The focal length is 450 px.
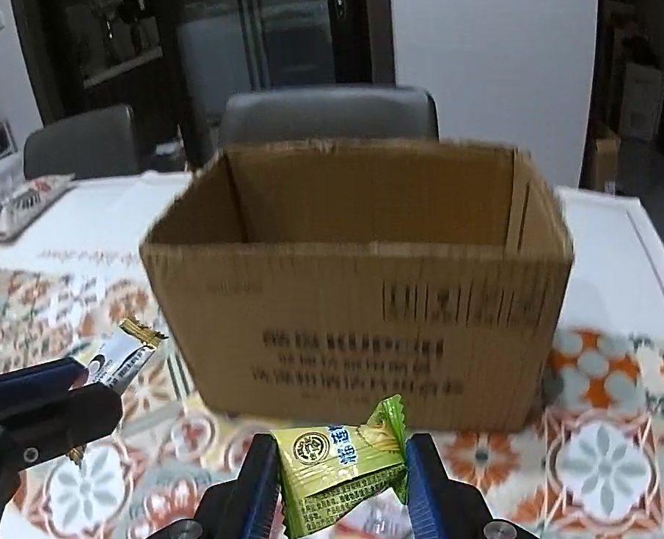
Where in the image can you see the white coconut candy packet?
(122, 359)

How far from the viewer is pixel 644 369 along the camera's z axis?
0.31 meters

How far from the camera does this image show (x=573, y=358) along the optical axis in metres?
0.33

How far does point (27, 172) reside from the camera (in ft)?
3.00

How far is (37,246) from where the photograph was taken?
0.62 metres

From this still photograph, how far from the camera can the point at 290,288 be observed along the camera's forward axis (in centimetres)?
23.3

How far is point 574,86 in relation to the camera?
3.702 ft

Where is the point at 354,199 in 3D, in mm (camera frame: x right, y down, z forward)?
(17, -56, 358)

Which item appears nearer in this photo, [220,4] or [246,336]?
[246,336]

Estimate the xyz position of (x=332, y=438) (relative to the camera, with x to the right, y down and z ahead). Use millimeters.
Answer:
(0, 42, 108)

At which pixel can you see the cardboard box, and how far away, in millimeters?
(365, 290), 224 millimeters

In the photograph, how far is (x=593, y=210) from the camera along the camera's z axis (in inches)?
20.78

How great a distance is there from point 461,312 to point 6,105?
2.37 meters

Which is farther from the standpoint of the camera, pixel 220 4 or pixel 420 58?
pixel 220 4

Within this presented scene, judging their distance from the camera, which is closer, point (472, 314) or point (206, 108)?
point (472, 314)

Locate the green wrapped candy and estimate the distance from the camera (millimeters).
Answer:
(340, 469), 103 millimeters

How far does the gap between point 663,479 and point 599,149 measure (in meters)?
1.27

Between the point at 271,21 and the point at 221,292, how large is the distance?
1.44 m

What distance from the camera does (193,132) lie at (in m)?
1.70

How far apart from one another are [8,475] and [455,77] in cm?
138.5
